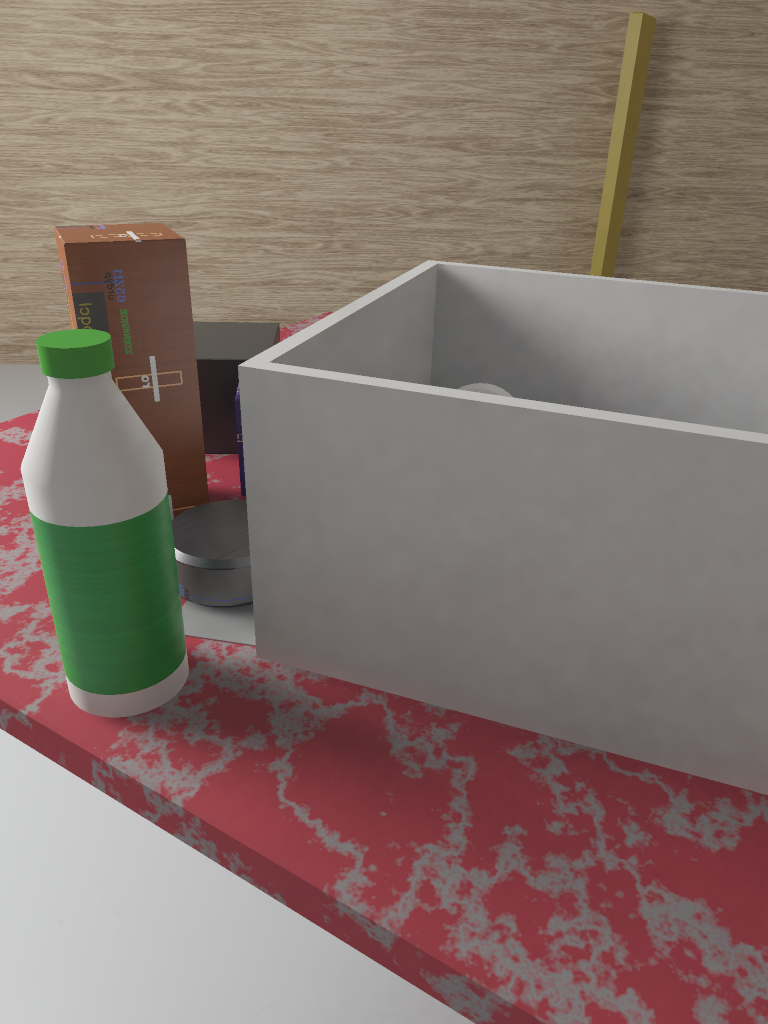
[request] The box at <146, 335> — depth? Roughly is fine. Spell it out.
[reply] four hundred eighty-one millimetres
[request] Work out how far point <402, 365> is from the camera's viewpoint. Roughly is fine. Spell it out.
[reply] five hundred fifty-two millimetres
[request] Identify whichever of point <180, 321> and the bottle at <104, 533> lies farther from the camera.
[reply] point <180, 321>
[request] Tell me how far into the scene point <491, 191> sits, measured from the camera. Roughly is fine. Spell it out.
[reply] two thousand nine hundred forty-seven millimetres
